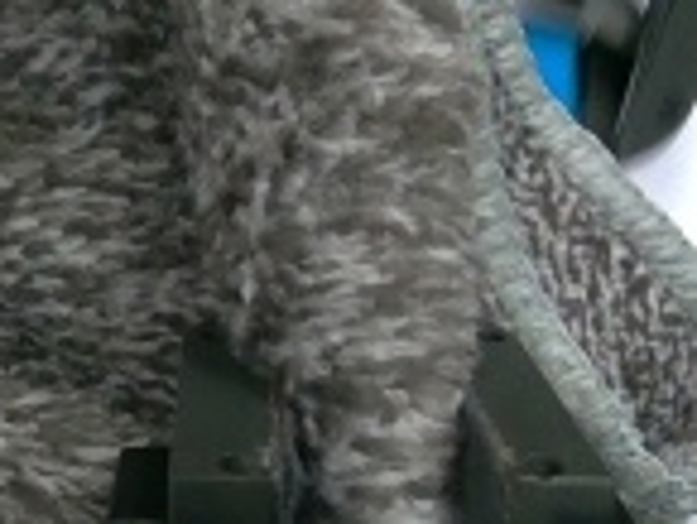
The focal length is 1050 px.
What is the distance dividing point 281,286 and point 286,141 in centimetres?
1.1

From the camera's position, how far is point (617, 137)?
15.4 centimetres

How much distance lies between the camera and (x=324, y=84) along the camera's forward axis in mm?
83

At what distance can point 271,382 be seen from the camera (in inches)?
3.33

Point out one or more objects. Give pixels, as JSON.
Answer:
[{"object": "grey towel", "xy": [194, 180]}]

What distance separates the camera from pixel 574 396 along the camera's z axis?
0.321 ft

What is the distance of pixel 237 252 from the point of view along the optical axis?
0.278ft

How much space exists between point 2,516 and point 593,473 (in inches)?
2.11

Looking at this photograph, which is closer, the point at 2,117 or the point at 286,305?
the point at 286,305

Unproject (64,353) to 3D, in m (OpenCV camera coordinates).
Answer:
(-0.030, 0.010, 0.108)

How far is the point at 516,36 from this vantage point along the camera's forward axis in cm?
13.3

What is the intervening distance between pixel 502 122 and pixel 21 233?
0.056 meters

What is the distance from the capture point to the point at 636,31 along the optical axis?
0.155 m

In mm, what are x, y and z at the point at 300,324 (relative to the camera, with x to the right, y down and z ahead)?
(-4, 5, 83)

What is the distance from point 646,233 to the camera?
4.47 inches

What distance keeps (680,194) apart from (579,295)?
0.081 meters
